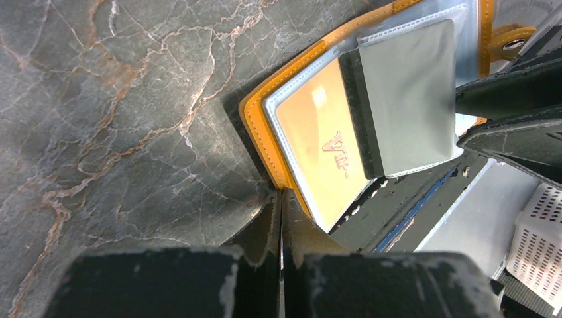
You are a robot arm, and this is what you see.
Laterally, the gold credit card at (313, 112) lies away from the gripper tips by 1.5 cm to the right.
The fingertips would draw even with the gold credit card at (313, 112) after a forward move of 2.4 cm.
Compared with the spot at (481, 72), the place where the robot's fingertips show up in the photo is lower.
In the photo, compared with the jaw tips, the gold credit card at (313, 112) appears higher.
